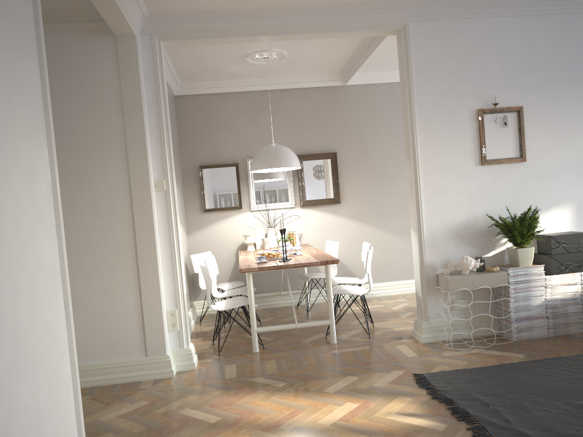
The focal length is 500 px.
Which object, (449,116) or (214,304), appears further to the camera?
(214,304)

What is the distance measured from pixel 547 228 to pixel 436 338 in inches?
53.3

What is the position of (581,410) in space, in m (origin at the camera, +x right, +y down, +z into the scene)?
(1.57, 1.00, 2.73)

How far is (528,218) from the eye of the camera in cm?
395

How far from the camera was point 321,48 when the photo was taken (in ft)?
16.6

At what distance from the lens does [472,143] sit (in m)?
4.24

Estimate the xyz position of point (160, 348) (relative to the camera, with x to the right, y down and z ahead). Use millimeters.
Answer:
(-1012, 942, 3895)

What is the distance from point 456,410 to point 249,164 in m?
4.03

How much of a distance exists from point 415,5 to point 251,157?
2741mm

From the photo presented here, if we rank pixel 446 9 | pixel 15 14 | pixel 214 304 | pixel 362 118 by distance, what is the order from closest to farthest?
1. pixel 15 14
2. pixel 446 9
3. pixel 214 304
4. pixel 362 118

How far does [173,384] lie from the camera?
12.2 feet

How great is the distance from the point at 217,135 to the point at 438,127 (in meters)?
2.87

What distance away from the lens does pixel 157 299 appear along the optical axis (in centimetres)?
388

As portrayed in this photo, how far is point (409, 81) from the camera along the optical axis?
4163mm

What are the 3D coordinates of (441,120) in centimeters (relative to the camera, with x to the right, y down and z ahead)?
(125, -89, 421)

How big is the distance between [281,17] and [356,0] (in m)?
0.60

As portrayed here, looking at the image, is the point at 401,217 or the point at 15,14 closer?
the point at 15,14

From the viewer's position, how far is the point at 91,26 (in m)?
3.75

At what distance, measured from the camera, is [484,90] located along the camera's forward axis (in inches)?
167

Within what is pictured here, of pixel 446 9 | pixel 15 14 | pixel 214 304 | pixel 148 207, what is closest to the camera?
pixel 15 14

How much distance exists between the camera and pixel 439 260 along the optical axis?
4.25 meters

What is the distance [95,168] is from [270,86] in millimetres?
2910

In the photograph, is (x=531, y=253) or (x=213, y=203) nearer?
(x=531, y=253)
